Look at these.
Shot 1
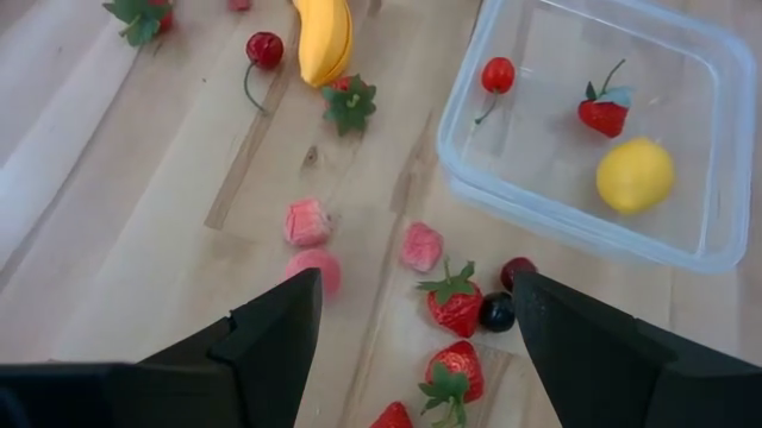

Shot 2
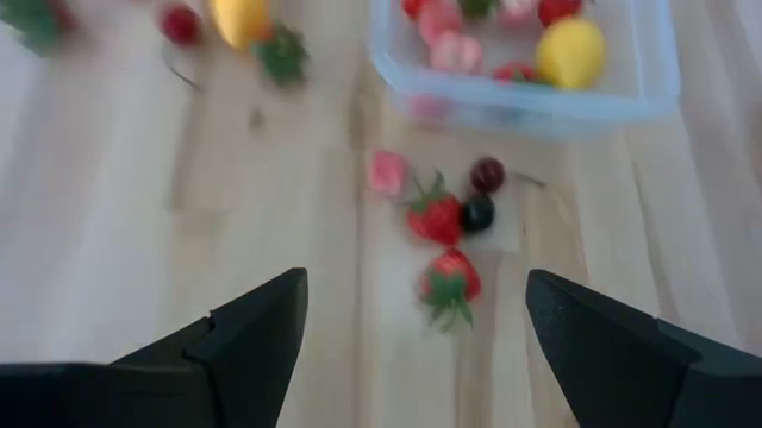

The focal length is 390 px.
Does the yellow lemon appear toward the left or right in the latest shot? right
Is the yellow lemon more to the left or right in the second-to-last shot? right
